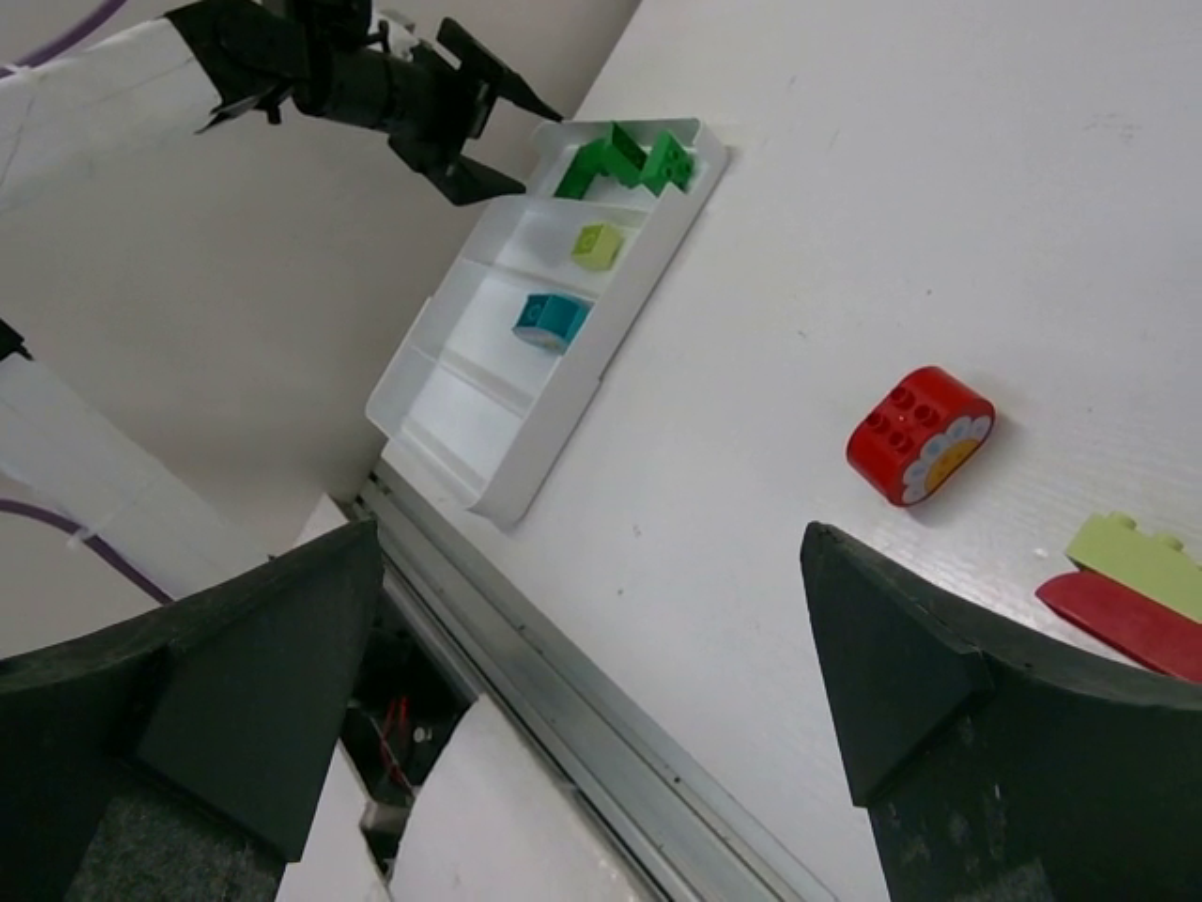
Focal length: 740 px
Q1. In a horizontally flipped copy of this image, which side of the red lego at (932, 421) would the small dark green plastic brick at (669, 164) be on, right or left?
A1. right

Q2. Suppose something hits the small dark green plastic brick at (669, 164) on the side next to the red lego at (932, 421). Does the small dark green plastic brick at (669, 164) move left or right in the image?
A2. left

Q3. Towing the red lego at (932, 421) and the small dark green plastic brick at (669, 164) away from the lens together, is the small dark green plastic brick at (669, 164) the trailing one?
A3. no

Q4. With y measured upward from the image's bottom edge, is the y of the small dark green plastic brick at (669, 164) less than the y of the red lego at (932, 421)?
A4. no

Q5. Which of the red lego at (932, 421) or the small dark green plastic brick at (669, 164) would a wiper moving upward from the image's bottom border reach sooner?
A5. the red lego

